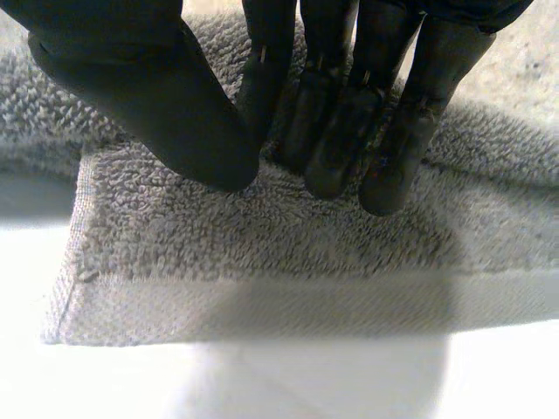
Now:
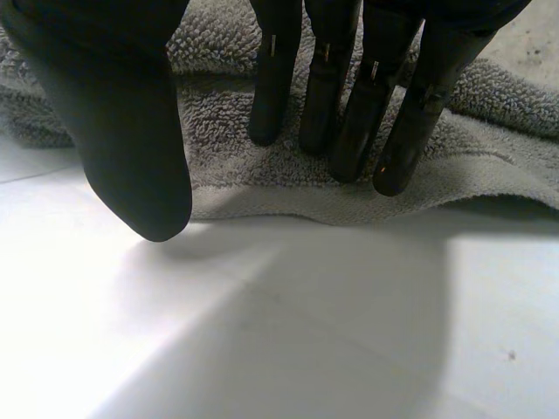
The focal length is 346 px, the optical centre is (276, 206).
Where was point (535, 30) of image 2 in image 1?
[534, 44]
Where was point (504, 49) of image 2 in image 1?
[502, 62]
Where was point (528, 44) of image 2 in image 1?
[527, 58]
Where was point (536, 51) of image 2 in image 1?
[535, 65]
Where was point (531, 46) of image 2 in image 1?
[530, 59]
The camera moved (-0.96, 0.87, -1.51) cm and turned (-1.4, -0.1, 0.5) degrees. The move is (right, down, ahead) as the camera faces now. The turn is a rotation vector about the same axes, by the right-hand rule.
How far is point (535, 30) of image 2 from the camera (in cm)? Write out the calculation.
In image 1: (534, 44)
Lens distortion: small
Corrected for the turn = (534, 44) rotated by (1.4, 0.1, -0.5) degrees = (537, 31)
Parallax in x = 537 - 535 = 2 px, too small to triangulate
Depth by eye ≈ 45.2 cm
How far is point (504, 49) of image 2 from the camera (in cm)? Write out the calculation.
In image 1: (502, 62)
Lens distortion: small
Corrected for the turn = (502, 62) rotated by (1.4, 0.1, -0.5) degrees = (504, 50)
Parallax in y = 50 - 49 = 1 px, too small to triangulate
Depth by eye ≈ 47.5 cm
